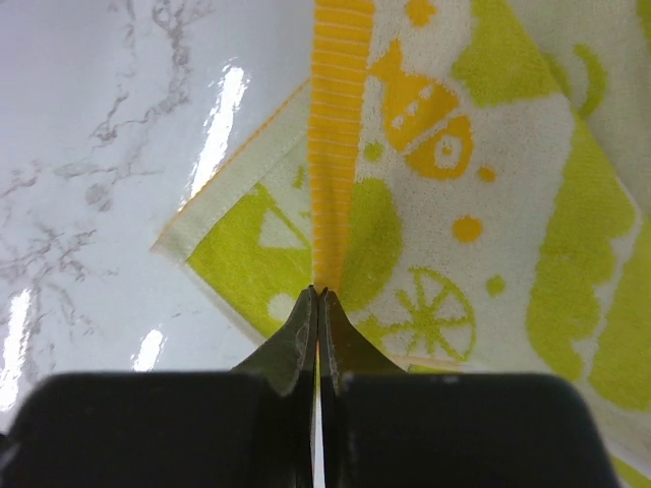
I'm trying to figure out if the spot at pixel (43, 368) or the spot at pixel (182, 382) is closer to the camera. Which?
The spot at pixel (182, 382)

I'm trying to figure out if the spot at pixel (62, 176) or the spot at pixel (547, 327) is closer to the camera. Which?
The spot at pixel (547, 327)

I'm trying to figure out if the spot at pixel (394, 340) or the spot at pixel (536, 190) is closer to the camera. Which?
The spot at pixel (536, 190)

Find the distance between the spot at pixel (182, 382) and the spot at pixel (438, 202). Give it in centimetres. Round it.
13 cm

